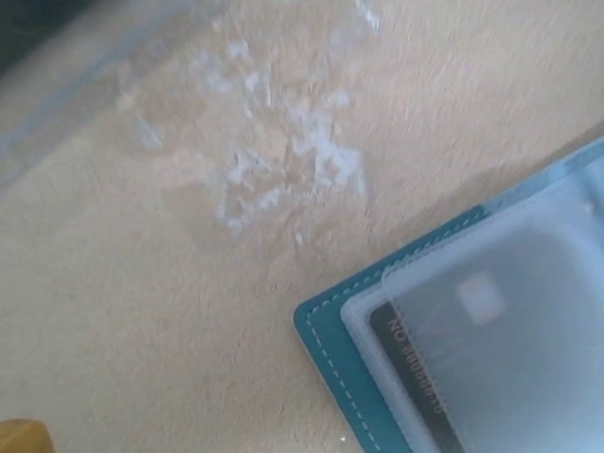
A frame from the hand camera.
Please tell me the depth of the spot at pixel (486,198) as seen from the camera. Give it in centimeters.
15.6
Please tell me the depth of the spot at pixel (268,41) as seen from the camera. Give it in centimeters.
16.4
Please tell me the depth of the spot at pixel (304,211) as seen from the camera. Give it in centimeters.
15.8
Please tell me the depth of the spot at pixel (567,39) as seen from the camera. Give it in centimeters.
16.0
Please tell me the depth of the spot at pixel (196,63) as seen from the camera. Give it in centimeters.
16.4
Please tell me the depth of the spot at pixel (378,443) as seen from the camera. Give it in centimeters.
14.5
